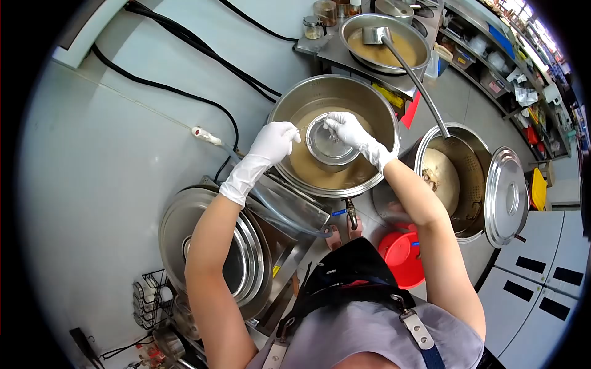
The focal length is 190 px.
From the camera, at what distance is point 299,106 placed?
0.696 meters

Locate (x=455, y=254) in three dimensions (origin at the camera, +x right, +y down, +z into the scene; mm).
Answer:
(243, 99, 228)

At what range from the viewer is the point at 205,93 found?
474 millimetres

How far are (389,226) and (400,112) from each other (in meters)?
0.858

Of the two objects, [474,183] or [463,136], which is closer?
[463,136]

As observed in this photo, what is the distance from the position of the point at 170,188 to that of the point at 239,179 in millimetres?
452

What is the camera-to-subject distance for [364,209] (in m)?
1.314

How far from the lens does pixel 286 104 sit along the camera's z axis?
0.628 meters

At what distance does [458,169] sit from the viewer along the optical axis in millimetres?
709

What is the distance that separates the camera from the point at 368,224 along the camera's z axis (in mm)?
1319

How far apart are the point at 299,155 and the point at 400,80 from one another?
57.4cm

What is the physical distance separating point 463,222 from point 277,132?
2.821 ft

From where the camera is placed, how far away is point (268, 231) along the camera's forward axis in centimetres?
61.3

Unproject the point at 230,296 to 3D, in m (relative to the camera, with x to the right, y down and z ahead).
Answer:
(-0.125, 0.167, 0.256)

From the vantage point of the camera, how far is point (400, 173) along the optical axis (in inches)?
12.93

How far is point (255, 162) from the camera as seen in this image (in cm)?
29.6

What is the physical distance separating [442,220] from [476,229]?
531 mm

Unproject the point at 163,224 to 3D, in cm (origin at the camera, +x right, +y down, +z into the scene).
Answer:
(-48.9, 10.2, 50.2)

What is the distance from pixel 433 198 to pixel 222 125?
0.680 metres
